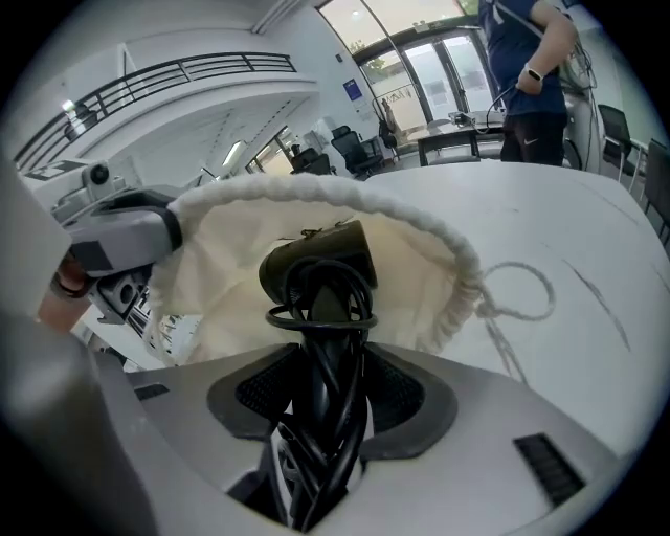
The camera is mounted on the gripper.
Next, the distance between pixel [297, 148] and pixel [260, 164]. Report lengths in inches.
About 88.5 inches
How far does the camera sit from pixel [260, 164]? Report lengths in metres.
About 5.062 metres
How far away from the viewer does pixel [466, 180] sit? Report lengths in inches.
About 9.4 inches
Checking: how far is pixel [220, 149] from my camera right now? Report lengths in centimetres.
About 309.4 centimetres
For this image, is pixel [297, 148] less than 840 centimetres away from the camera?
Yep
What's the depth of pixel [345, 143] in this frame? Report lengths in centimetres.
About 238.4 centimetres
